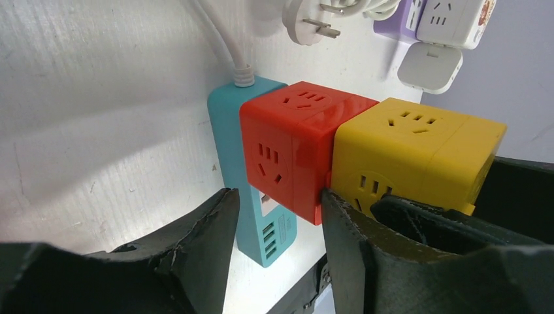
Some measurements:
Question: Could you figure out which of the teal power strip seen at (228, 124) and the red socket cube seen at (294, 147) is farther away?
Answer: the teal power strip

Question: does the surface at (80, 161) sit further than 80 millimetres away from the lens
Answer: yep

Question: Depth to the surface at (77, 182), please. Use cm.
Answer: approx. 13.9 centimetres

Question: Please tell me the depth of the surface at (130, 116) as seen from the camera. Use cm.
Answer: approx. 14.9 centimetres

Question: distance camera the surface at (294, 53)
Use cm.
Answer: approx. 22.6 centimetres

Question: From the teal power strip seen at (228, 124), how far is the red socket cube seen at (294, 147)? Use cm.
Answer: approx. 5.4 centimetres

